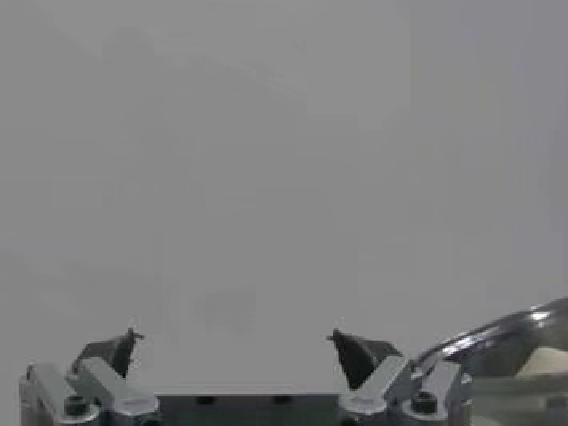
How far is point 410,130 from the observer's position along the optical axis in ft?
2.247

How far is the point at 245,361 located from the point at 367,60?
1.293 feet

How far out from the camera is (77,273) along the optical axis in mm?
563

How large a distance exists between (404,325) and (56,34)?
0.541 m

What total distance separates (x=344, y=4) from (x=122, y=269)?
41.8 centimetres

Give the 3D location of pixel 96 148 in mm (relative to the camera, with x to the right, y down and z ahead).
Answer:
(-211, -73, 570)

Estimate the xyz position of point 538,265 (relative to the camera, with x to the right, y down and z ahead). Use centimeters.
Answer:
(33.0, 6.9, 74.5)

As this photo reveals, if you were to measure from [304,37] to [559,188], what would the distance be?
0.395m

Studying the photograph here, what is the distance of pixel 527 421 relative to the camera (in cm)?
30.0

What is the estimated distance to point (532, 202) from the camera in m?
0.740

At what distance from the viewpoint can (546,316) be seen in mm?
508

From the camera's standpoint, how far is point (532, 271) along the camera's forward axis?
741 millimetres

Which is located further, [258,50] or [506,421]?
[258,50]

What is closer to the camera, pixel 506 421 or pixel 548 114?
pixel 506 421

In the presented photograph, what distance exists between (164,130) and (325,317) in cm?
29.6

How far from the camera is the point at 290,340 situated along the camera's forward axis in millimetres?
639

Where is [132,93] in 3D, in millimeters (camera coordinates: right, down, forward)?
(-174, -136, 584)

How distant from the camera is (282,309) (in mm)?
636

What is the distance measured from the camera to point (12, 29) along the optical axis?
0.546 meters

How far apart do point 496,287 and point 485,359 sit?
264 millimetres
